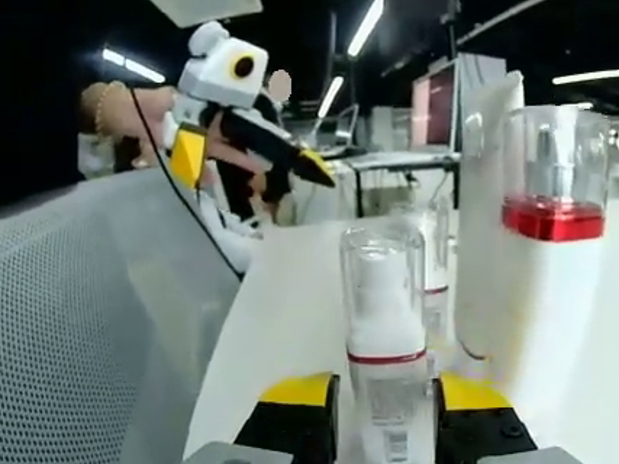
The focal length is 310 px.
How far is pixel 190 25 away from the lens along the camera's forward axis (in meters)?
2.698

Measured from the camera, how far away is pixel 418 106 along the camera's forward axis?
88.5cm

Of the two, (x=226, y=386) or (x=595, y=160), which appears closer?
(x=595, y=160)

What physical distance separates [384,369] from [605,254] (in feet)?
1.492

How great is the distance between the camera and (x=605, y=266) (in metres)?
0.266

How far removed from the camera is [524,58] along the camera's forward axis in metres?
3.638

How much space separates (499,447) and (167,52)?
16.864 feet

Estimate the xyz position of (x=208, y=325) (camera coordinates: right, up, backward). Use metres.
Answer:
(-0.115, -0.098, -0.311)

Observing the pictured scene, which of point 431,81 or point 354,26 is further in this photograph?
point 354,26

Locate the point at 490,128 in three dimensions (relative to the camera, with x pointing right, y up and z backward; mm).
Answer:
(85, 52, -124)

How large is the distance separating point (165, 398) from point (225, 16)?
3.585m

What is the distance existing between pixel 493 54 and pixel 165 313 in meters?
5.668

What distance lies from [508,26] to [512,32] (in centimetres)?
22.1

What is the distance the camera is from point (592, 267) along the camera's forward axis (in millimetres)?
77

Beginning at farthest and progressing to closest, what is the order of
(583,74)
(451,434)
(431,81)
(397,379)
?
(583,74), (431,81), (397,379), (451,434)

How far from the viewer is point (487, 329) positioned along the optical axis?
12.2 cm

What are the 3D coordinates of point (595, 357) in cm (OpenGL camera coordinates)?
(20.7, -9.9, -14.0)

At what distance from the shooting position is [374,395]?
0.102 m

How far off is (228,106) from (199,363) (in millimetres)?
248

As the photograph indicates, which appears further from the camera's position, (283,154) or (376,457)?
(283,154)

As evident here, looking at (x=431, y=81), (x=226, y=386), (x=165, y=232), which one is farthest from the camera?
(x=431, y=81)

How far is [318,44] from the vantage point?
410.8 centimetres

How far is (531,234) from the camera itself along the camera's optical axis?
0.087 meters
